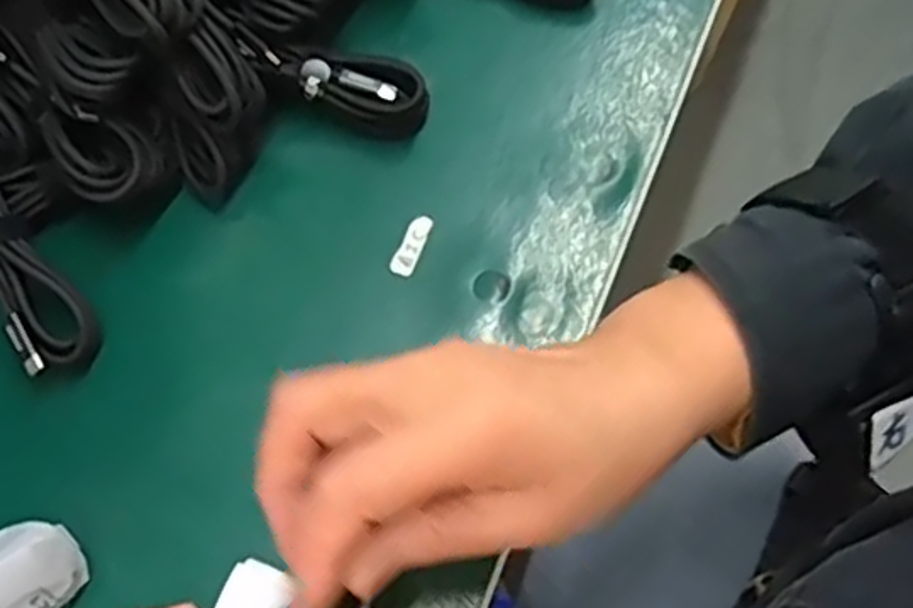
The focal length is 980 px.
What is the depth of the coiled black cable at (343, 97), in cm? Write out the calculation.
Opposite edges: (277, 77), (429, 107)
Actual span ≈ 7.0 cm
Span in pixels = √((429 − 277)² + (107 − 77)²) = 155 px
Distance from the camera = focal length × actual span ÷ span in pixels = 980 × 7.0 ÷ 155 = 44.3 cm
